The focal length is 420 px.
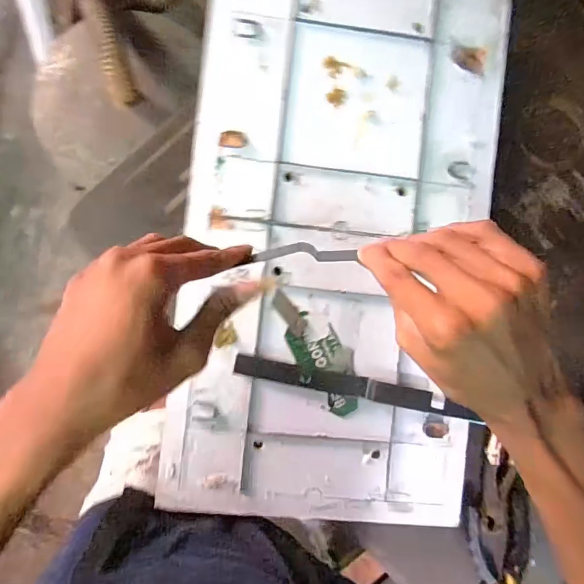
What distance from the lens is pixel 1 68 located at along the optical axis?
115.6cm

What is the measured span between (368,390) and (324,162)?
25.8 centimetres

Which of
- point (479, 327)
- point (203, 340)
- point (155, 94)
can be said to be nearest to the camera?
point (479, 327)

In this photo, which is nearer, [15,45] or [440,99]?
[440,99]

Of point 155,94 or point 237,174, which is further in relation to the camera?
point 155,94

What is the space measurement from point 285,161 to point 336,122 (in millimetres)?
73

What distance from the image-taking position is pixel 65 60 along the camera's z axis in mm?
787

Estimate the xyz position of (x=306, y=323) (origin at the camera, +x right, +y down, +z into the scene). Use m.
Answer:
(0.015, 0.034, 0.465)

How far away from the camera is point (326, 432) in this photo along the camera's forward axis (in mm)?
471

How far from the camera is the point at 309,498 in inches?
18.60

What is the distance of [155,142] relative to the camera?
0.452 metres

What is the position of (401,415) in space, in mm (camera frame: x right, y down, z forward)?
(122, 137, 480)

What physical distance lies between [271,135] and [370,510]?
428 millimetres

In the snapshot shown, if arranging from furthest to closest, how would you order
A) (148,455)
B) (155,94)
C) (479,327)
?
(155,94) → (148,455) → (479,327)

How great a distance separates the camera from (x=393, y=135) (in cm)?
46.6

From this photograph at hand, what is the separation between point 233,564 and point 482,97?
548 mm

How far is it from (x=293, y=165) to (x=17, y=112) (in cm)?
117.4

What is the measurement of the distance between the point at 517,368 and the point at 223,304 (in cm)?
16.5

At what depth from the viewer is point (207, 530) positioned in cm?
44.7

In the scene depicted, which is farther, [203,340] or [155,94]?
[155,94]

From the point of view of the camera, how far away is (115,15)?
0.747 m

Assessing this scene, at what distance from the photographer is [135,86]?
2.689 feet

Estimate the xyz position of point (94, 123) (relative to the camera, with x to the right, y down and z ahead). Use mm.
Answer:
(-400, -343, 831)
